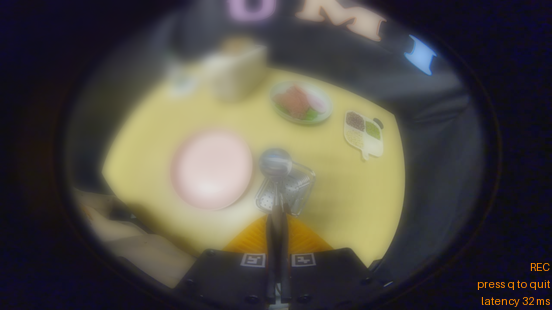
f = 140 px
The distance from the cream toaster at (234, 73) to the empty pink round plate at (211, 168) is 281 mm.
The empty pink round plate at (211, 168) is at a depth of 314 mm.
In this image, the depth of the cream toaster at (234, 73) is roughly 279 mm.
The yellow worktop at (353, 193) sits 336 mm from the camera.
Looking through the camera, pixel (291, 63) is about 488 mm away.
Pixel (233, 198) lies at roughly 281 mm from the camera.
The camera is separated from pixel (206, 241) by 252 mm.
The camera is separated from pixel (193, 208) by 277 mm.
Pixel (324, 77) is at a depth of 504 mm.
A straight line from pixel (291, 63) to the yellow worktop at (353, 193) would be 641 mm long.
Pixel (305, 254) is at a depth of 66 mm.
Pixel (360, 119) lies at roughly 405 mm from the camera.
